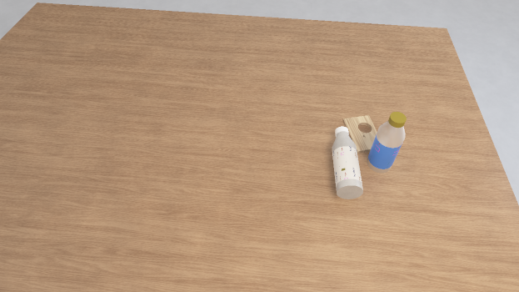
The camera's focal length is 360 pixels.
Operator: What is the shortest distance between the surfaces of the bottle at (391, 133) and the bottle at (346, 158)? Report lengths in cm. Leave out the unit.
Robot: 2.7
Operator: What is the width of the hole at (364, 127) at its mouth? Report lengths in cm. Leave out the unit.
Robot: 3.3
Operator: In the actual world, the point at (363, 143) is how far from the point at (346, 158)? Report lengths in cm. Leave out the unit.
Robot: 10.4
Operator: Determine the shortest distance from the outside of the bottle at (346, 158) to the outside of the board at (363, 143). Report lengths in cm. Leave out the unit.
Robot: 1.3
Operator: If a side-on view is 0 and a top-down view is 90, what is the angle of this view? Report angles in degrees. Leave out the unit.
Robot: 52
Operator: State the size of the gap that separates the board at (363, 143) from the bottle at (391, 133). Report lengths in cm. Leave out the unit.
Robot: 0.6
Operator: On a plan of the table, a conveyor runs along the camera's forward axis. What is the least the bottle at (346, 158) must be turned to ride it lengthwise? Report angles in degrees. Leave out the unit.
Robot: 3
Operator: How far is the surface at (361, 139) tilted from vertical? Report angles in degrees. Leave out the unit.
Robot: 89
